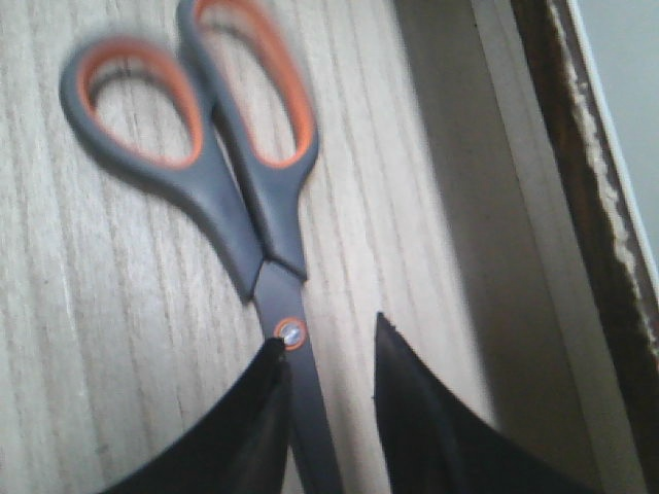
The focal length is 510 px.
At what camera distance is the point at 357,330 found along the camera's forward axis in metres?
0.198

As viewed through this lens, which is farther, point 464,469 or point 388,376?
point 388,376

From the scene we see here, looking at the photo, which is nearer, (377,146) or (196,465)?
(196,465)

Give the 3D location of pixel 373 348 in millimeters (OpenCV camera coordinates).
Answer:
(18, 44, 199)

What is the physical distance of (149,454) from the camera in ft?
0.516

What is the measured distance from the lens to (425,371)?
0.092 m

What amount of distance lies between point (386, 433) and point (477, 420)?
0.101 ft

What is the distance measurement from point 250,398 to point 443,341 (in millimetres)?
140

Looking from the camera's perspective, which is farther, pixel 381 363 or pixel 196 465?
pixel 381 363

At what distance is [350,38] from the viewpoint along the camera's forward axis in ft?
0.730

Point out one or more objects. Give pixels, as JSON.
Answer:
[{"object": "pale drawer", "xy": [93, 340]}]

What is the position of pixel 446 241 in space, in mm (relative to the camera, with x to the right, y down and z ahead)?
(52, 3, 219)

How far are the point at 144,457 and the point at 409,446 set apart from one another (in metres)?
0.106

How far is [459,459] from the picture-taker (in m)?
0.068

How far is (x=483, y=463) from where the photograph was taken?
0.066 meters

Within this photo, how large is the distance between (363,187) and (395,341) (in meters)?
0.106

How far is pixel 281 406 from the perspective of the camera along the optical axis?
9.9 cm

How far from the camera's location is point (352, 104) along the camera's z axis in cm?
21.5
